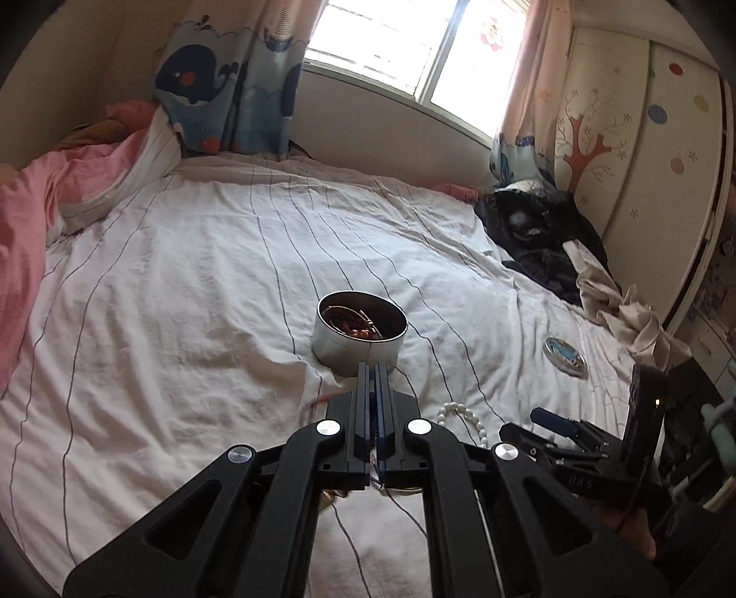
nearest pick (pixel column 136, row 399, pixel column 275, row 295) ... Pixel column 136, row 399.
pixel column 509, row 164 range from camera ... 115.0cm.
depth to pixel column 472, row 103 ... 119.7cm.
distance camera to pixel column 412, row 273 ... 50.4cm.
estimated depth of pixel column 465, row 430 ... 25.0cm.
